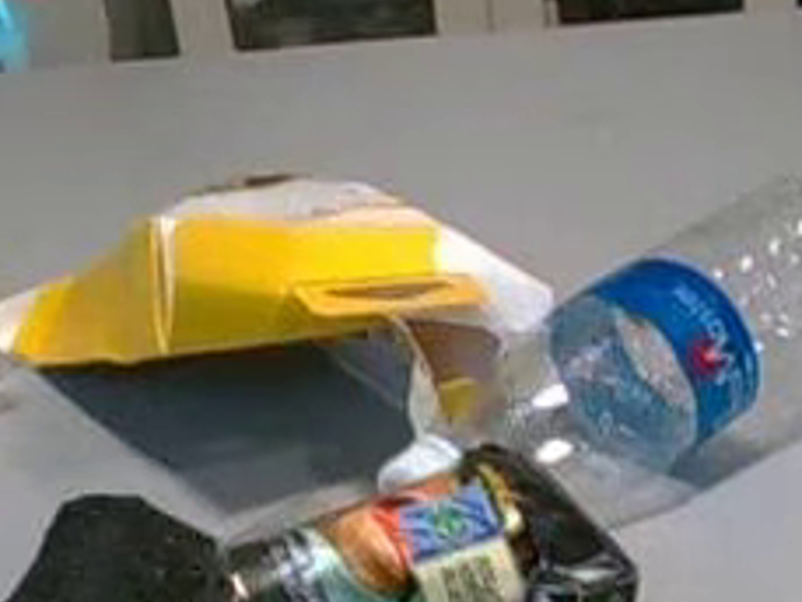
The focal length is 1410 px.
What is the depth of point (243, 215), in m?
0.346
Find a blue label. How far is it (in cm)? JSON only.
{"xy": [663, 292], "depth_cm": 32.5}
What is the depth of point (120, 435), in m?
0.396
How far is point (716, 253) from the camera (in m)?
0.340
